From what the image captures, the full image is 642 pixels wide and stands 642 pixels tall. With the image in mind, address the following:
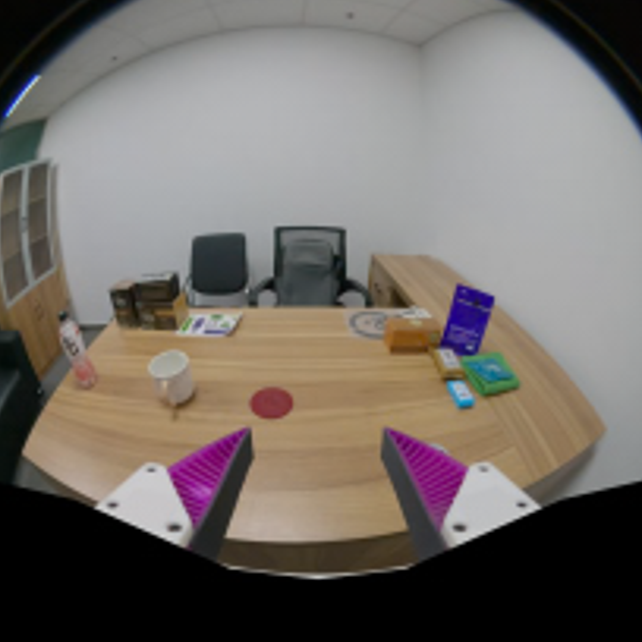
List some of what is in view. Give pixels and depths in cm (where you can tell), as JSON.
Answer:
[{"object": "cabinet", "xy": [23, 247]}, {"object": "white mug", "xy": [171, 376]}, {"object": "purple box", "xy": [467, 316], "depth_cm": 69.4}, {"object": "round red coaster", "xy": [272, 398], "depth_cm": 55.9}, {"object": "brown box", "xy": [410, 328], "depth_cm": 70.0}, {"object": "wooden table", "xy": [313, 483], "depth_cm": 39.0}]

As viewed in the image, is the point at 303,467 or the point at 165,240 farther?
the point at 165,240

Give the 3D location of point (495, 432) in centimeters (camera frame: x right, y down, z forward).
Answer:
(37.6, 23.6, 46.5)

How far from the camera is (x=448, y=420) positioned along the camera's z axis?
512mm

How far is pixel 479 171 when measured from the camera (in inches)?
43.20

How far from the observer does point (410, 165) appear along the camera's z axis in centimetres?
170.7

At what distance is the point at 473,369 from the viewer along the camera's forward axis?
24.24 inches

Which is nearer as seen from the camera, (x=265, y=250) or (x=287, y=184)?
(x=287, y=184)

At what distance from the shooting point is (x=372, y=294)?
5.380 ft

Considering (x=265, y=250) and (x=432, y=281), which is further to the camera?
(x=265, y=250)

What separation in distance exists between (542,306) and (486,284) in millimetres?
408

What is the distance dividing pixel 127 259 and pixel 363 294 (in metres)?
1.878

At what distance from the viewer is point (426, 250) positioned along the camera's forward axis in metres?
1.841

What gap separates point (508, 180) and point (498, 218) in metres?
0.205

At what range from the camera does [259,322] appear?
33.47 inches

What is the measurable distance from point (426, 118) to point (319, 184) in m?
1.002

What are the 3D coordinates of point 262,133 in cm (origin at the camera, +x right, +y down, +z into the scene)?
(-39.0, -128.0, 152.3)

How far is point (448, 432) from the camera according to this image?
480 millimetres
